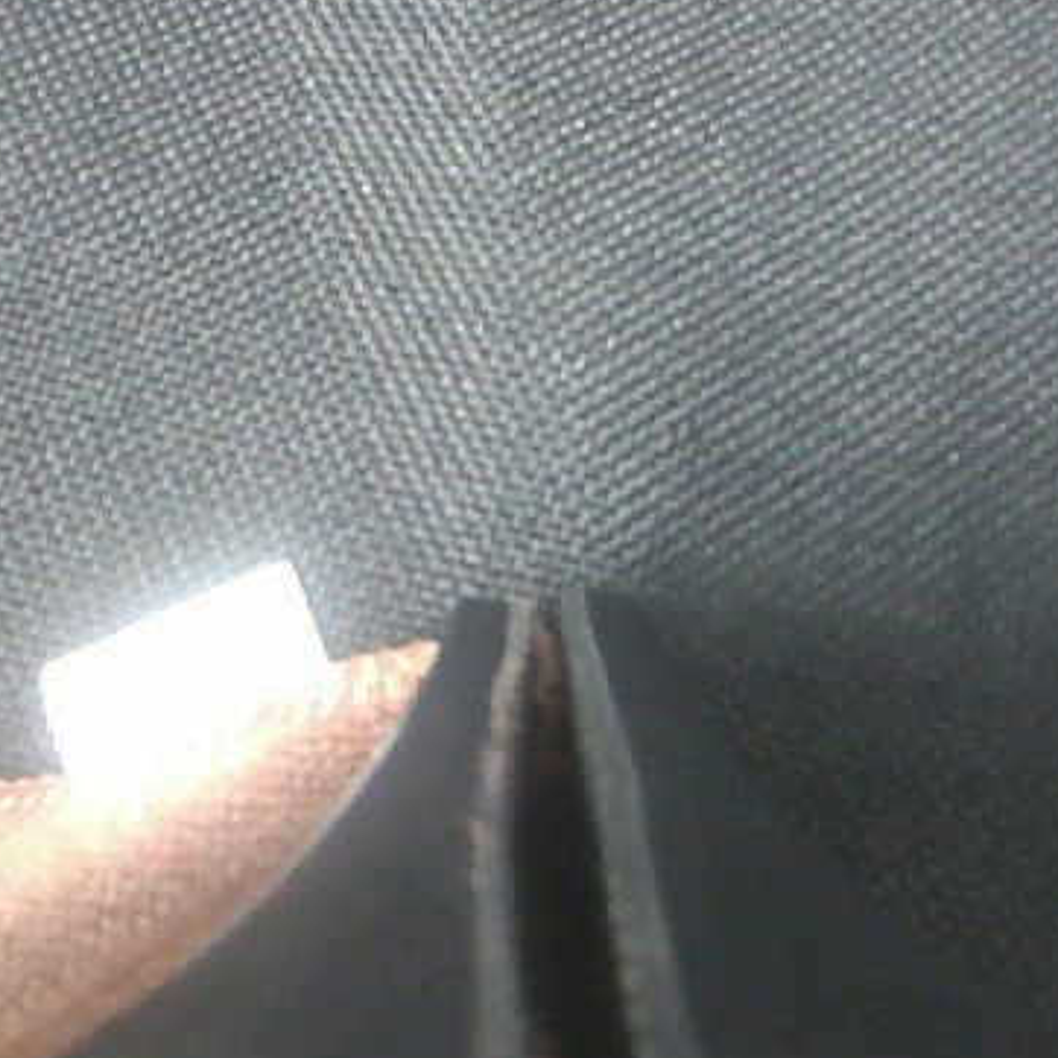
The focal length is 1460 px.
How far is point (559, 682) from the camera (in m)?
0.10
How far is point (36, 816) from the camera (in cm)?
12.6
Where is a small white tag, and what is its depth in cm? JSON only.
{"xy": [182, 656], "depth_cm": 12.7}
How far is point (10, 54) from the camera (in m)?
0.14
